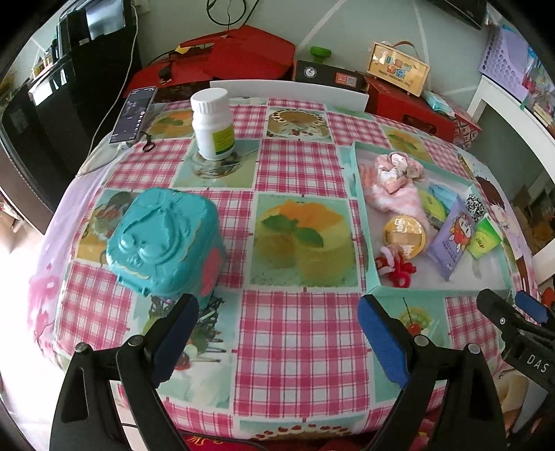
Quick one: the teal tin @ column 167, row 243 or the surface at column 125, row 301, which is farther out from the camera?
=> That would be the surface at column 125, row 301.
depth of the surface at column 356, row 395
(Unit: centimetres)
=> 14.6 cm.
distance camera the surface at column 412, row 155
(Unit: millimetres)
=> I'd say 343 mm.
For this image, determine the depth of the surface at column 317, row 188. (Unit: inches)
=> 10.7 in.
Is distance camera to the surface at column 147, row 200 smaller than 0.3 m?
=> Yes
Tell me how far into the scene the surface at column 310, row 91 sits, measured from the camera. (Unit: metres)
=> Depth: 0.424 m.
